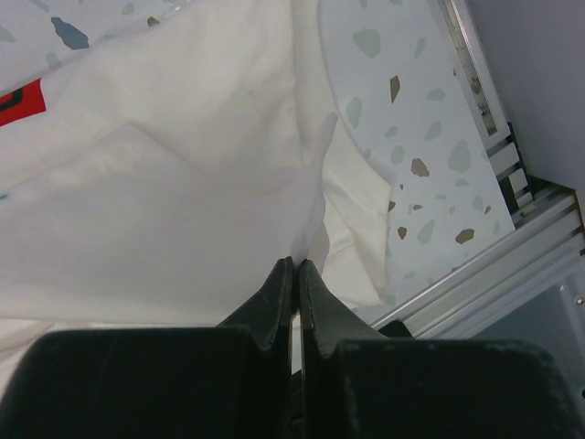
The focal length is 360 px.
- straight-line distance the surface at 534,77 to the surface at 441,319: 23.2 cm
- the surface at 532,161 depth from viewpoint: 33.7 cm
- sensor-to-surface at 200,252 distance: 28.8 cm
